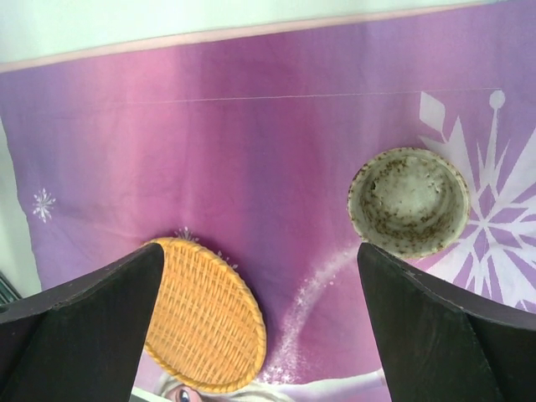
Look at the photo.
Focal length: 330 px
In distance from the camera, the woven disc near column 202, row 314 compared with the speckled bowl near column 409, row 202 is farther.
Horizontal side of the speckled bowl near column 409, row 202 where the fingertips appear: left
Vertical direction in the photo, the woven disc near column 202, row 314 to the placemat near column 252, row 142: up.
